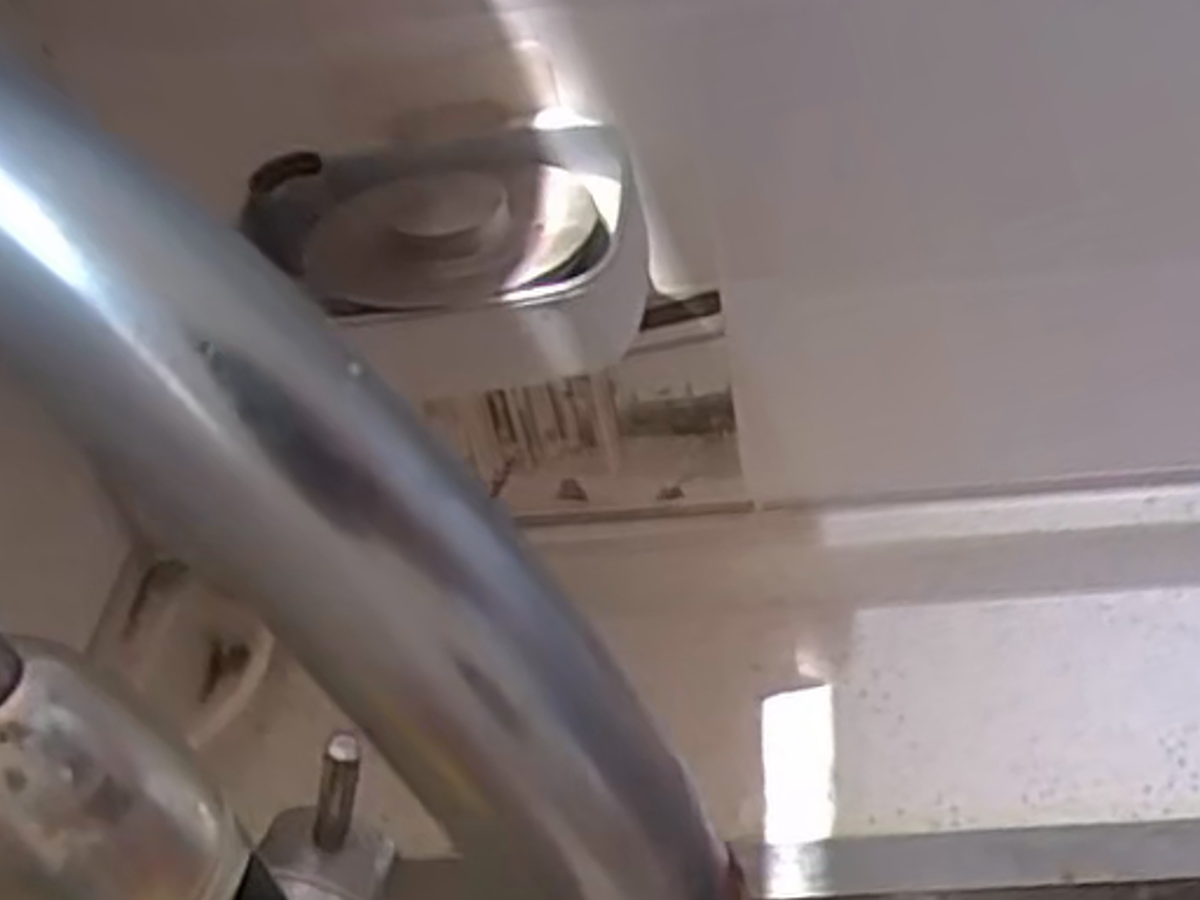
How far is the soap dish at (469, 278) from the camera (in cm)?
40.8
